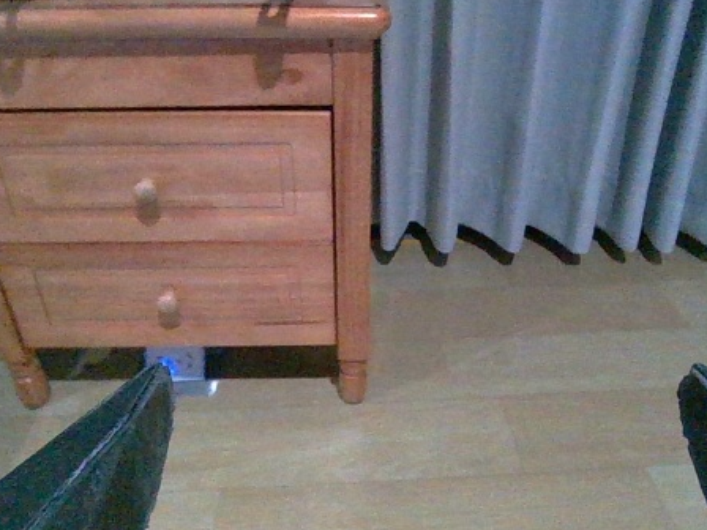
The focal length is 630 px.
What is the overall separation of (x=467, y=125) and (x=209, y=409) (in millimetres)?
573

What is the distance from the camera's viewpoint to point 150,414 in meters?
0.09

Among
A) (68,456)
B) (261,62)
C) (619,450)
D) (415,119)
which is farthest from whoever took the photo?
(415,119)

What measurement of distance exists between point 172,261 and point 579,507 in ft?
1.80

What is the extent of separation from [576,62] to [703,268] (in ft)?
1.67

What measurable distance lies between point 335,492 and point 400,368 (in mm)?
242

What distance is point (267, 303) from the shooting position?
75.2 cm

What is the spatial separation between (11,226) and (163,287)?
0.17 meters

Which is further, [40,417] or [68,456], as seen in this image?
[40,417]

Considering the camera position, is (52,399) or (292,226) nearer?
(292,226)

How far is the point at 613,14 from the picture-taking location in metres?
0.90

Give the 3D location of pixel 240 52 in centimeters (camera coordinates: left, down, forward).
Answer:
(10.7, -20.3, 59.6)

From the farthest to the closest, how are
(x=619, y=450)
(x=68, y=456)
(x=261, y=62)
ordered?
1. (x=619, y=450)
2. (x=261, y=62)
3. (x=68, y=456)

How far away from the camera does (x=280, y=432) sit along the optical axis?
833mm

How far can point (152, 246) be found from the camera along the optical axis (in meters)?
0.71

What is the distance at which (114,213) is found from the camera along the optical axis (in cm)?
68.5

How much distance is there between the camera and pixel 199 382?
923 millimetres

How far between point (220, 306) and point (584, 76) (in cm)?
65.2

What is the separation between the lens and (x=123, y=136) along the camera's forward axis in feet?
2.11

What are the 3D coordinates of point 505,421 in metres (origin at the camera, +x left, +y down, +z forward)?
(-0.206, 0.212, 0.848)

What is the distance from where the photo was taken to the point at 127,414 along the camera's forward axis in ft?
0.28

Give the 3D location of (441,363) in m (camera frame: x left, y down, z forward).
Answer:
(-0.132, 0.149, 0.951)

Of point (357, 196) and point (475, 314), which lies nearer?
point (357, 196)
